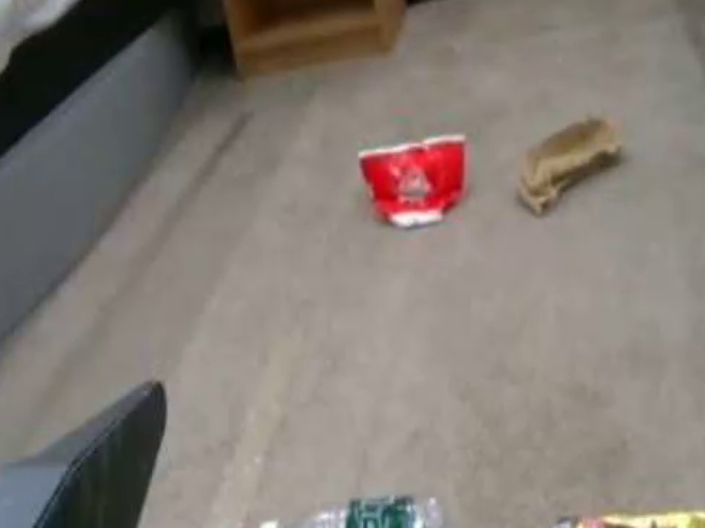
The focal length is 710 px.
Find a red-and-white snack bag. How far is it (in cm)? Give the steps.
Position in the image: (415, 178)
Opposite edges: (370, 192), (464, 174)
Size in the image = √((464 - 370)² + (192 - 174)²) = 96 px
Real size ≈ 14.8 cm
Distance from the camera = focal length · real size / size in the image = 710 · 14.8 / 96 = 109.5 cm
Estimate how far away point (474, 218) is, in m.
1.080
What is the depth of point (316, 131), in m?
1.467
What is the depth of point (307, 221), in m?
1.190
